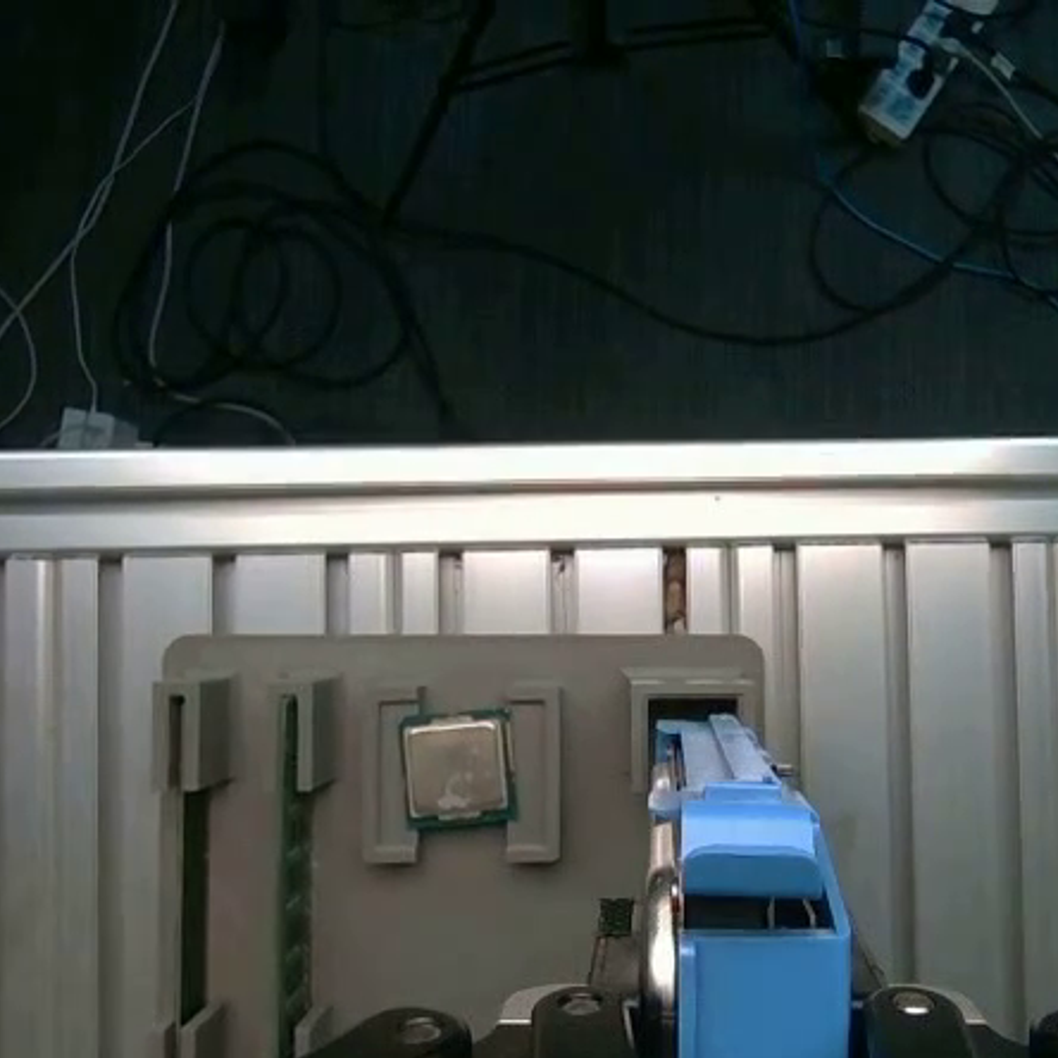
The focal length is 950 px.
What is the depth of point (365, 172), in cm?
119.7
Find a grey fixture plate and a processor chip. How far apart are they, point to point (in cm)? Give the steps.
Grey fixture plate: at (584, 670), depth ≈ 32.7 cm
Processor chip: at (453, 773), depth ≈ 31.2 cm
Gap across the image ≈ 5.3 cm
Depth gap = 32.7 - 31.2 = 1.5 cm
Straight-line distance = √(gap across the image² + depth gap²) = √(5.3² + 1.5²) = 5.5 cm
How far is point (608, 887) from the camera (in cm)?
32.2
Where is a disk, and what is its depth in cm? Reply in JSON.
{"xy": [744, 909], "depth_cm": 12.0}
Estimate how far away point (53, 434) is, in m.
1.166
